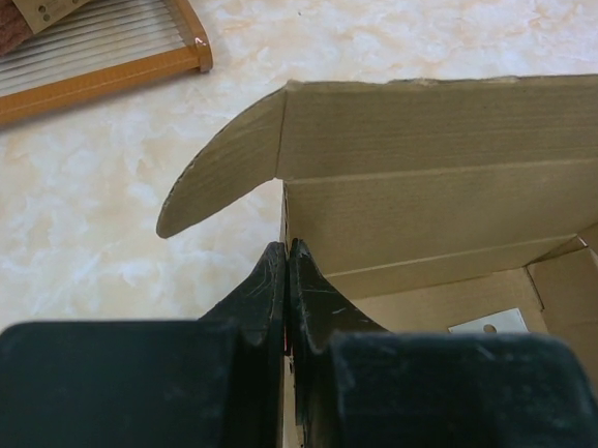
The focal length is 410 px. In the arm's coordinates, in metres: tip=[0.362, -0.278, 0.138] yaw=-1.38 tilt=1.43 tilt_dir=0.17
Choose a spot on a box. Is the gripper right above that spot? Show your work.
Box: at (450, 204)
Going straight down, the gripper lands at: (274, 333)
Gap right in the picture: about 0.066 m
Gap up in the picture: about 0.023 m
Picture right, in the arm's axes = (cos(yaw), sin(yaw)) = (cos(-1.38), sin(-1.38)) = (0.190, -0.982)
Picture up, in the arm's axes = (-sin(yaw), cos(yaw)) = (0.982, 0.190)
Move = gap right * picture right + gap up * picture up = 0.066 * (0.190, -0.982) + 0.023 * (0.982, 0.190) = (0.035, -0.060) m
Goal = tip + move = (0.362, -0.278) + (0.035, -0.060) = (0.397, -0.338) m
Length of the move = sqrt(0.035^2 + (-0.060)^2) = 0.069 m
Lined up (within 0.02 m)? 0.069 >= 0.02, so no
